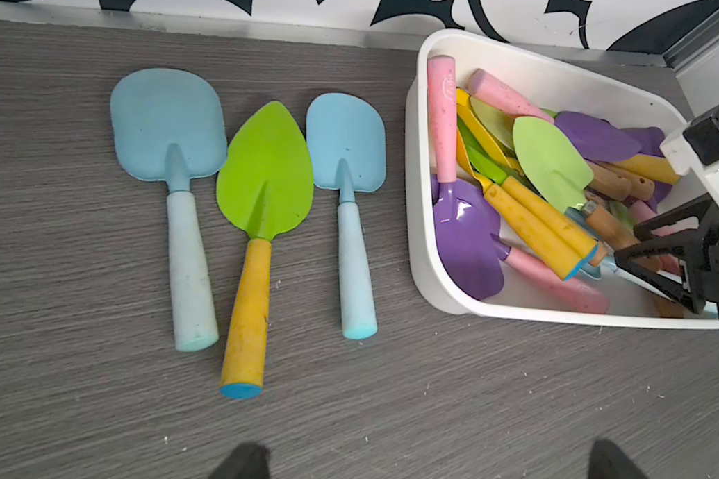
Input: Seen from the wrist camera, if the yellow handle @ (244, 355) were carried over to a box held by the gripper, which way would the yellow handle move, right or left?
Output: right
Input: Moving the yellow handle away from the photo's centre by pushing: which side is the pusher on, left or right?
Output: right
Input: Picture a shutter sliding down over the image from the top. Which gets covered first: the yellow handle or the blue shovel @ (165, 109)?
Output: the blue shovel
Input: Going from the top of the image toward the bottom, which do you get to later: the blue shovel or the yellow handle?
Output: the yellow handle
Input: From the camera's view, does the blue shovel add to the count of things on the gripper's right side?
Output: no
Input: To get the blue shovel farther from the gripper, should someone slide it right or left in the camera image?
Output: left
